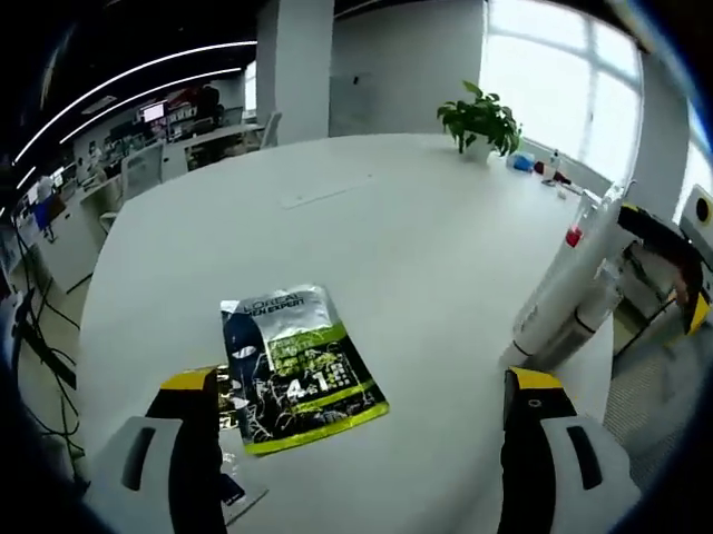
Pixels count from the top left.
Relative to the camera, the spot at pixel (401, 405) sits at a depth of 16.3 cm.
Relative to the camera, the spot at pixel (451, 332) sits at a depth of 22.0 cm.
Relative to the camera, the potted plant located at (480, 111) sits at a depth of 70.8 cm.
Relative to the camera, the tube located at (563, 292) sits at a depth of 11.8 cm.
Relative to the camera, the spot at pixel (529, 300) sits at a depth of 20.0 cm.
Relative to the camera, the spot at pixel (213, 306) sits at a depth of 22.6 cm.
